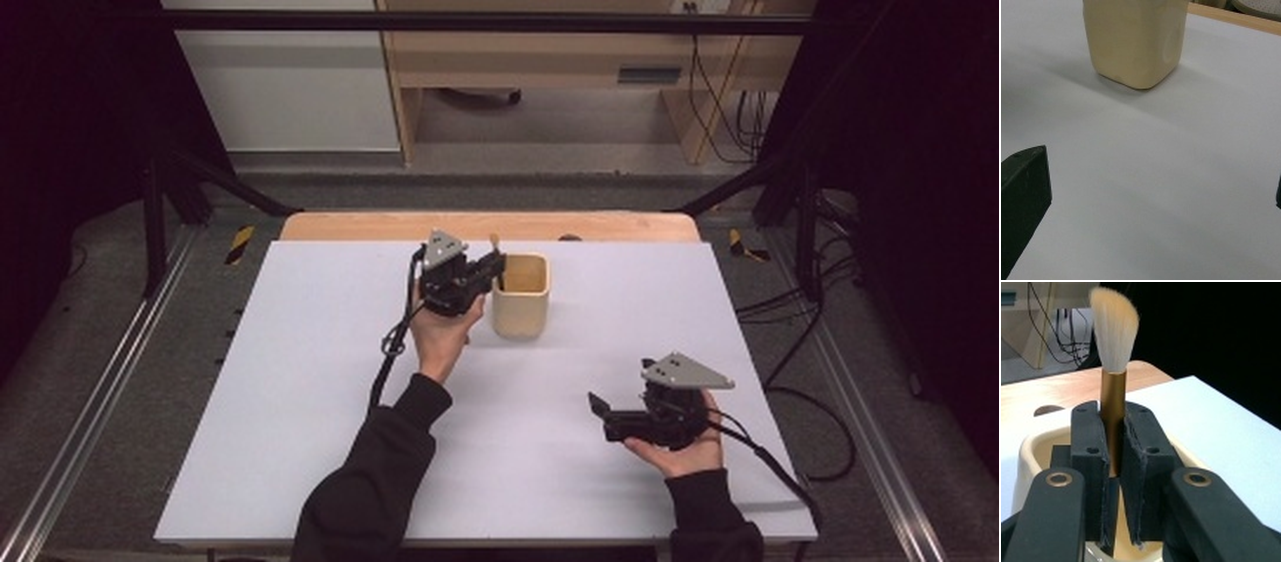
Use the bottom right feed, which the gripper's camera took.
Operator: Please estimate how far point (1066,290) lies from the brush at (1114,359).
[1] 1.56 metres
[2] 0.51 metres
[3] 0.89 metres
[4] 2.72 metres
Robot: [1]
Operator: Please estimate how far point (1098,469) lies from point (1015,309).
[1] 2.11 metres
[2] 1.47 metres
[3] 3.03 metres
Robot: [2]
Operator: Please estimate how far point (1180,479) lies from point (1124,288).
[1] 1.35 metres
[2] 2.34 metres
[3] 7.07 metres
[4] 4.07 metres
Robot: [1]
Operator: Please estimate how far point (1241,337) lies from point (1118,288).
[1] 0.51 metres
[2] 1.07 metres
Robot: [1]
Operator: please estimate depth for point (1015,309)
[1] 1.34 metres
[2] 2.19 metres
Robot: [1]
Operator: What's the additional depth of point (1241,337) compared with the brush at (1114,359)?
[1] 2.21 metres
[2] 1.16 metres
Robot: [2]
